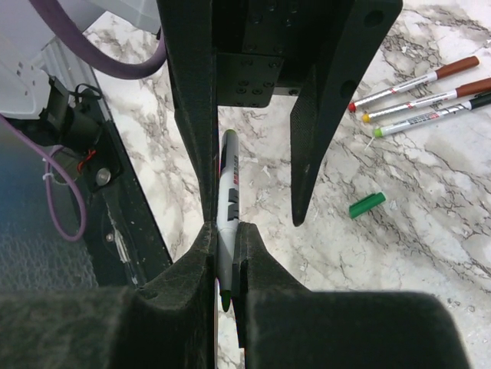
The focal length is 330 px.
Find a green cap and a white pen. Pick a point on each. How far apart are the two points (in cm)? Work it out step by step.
Green cap: at (374, 199), depth ≈ 36.3 cm
White pen: at (227, 221), depth ≈ 14.0 cm
Offset in the image plane ≈ 14.8 cm
Depth offset = 36.3 - 14.0 = 22.3 cm
Distance = √(offset in the image plane² + depth offset²) = √(14.8² + 22.3²) = 26.8 cm
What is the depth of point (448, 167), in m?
0.351
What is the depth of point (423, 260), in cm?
34.0
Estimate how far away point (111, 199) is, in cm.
52.2
